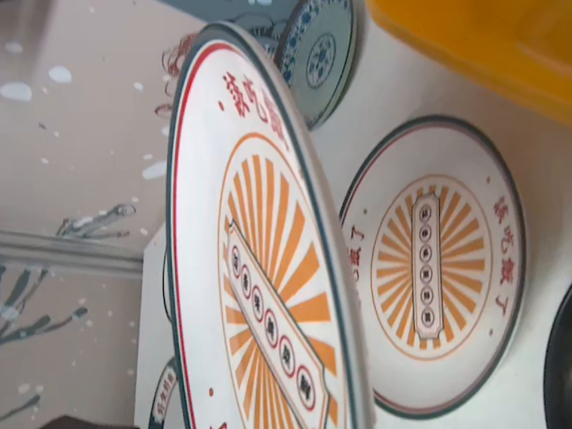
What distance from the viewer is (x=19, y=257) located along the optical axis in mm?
926

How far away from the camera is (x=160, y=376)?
2.537 feet

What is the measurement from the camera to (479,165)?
289mm

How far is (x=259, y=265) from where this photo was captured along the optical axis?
177mm

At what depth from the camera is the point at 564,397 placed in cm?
21.6

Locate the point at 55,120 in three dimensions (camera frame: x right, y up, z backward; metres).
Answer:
(-0.285, 0.114, -0.700)

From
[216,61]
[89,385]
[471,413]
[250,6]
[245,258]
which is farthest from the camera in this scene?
[89,385]

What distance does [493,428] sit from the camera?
26.7 cm

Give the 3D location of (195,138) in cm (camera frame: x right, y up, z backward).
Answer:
(-3.2, 2.7, -20.0)

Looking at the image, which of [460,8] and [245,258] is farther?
[460,8]

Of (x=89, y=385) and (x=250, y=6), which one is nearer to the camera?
(x=250, y=6)

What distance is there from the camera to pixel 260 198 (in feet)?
0.555

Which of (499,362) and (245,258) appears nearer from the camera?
(245,258)

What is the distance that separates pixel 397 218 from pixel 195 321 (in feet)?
0.598

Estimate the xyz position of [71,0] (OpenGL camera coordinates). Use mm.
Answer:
(-210, 203, -545)

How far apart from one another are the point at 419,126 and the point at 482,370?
153 millimetres

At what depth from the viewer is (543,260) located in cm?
25.2

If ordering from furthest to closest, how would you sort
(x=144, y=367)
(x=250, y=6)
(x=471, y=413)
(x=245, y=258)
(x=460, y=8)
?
1. (x=144, y=367)
2. (x=250, y=6)
3. (x=460, y=8)
4. (x=471, y=413)
5. (x=245, y=258)

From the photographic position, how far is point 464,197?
30.5 cm

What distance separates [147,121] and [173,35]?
14.9 cm

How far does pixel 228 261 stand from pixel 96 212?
28.94 inches

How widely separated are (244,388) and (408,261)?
0.587 ft

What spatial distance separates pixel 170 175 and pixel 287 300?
0.090 metres
